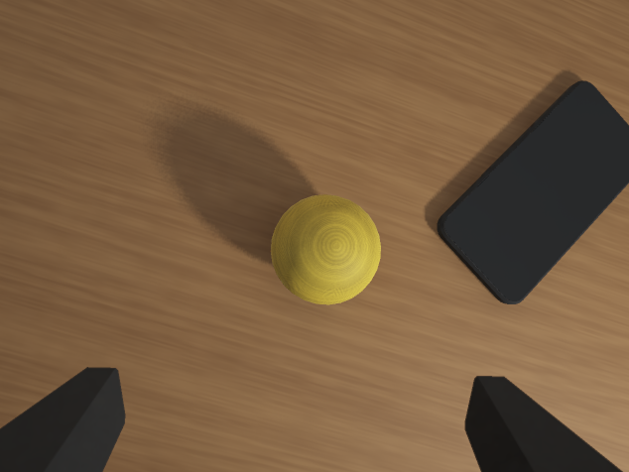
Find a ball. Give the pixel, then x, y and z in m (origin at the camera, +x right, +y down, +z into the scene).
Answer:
(325, 249), at (0.005, 0.006, 0.199)

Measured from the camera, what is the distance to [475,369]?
26.4cm

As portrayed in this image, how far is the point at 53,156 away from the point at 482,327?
26.6cm

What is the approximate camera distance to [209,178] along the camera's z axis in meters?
0.249

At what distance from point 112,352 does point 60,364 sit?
2.6 cm

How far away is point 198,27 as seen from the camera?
25.6 cm

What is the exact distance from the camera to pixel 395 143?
10.56 inches

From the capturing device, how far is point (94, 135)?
0.794 ft

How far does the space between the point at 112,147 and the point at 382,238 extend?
162 mm

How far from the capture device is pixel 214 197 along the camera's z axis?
0.249 metres

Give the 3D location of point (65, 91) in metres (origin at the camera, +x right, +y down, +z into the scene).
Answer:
(-0.137, -0.080, 0.242)

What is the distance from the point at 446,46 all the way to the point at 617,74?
0.403 ft

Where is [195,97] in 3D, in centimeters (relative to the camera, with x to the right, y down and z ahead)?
(-6.8, -8.0, 25.2)

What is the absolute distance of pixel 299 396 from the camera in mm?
246

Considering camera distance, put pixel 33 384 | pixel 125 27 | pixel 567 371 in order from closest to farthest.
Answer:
pixel 33 384 < pixel 125 27 < pixel 567 371

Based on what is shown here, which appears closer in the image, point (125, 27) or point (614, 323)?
point (125, 27)

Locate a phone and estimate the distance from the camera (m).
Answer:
[541,193], 0.271 m

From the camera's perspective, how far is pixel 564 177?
0.275 metres
